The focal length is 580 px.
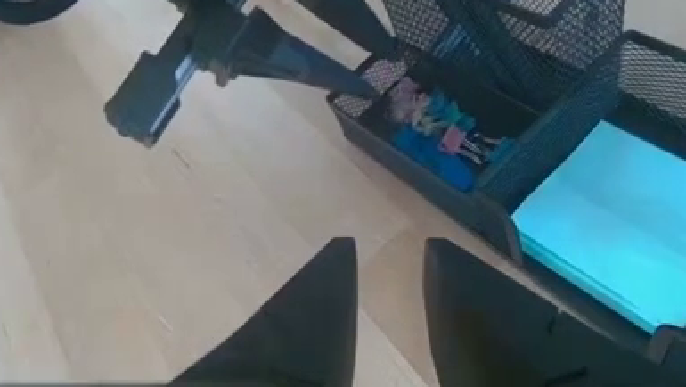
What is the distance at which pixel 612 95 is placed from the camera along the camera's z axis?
27.1 cm

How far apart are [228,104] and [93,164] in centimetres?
10.2

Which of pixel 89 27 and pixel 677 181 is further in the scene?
pixel 89 27

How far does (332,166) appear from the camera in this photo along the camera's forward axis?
32.2 cm

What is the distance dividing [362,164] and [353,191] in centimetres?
1.7

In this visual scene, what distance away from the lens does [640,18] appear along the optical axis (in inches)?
12.23

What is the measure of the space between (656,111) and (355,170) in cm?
15.1

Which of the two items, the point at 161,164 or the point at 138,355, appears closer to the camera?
the point at 138,355

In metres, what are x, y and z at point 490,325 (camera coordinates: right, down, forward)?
(0.018, 0.016, 0.072)

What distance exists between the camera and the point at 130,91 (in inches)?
9.11

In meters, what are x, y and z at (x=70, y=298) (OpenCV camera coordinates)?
(-0.156, 0.060, 0.331)

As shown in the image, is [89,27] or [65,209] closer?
[65,209]

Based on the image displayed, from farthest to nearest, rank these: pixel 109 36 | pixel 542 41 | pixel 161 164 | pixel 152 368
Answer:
pixel 109 36
pixel 161 164
pixel 152 368
pixel 542 41

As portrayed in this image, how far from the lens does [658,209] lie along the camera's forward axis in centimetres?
24.2

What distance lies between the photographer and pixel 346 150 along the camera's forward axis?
0.33 m

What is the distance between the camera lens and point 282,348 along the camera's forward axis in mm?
65

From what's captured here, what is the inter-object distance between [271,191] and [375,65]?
0.09 metres

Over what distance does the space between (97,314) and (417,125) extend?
0.666 feet

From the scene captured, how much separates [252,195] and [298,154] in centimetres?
3.5

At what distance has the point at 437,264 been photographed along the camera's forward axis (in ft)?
0.31

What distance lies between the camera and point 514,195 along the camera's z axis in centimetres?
25.4

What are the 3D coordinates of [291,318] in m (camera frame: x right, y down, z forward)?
(-0.006, 0.015, 0.072)

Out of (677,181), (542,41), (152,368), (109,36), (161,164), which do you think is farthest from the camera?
(109,36)
